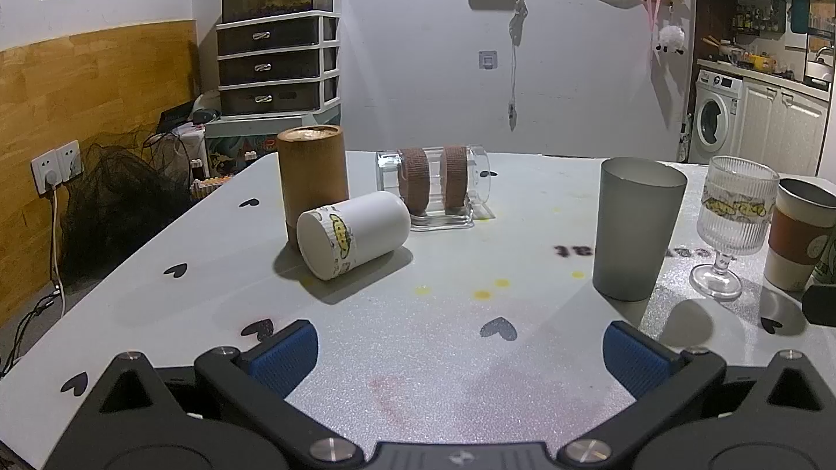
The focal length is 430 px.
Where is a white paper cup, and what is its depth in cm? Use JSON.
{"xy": [343, 235], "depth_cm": 36.2}
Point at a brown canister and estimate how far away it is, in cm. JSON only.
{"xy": [314, 178], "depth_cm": 40.0}
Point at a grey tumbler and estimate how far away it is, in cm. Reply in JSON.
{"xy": [640, 191], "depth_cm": 31.0}
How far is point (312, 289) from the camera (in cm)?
37.2
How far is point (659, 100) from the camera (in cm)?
126.0
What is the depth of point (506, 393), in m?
0.267
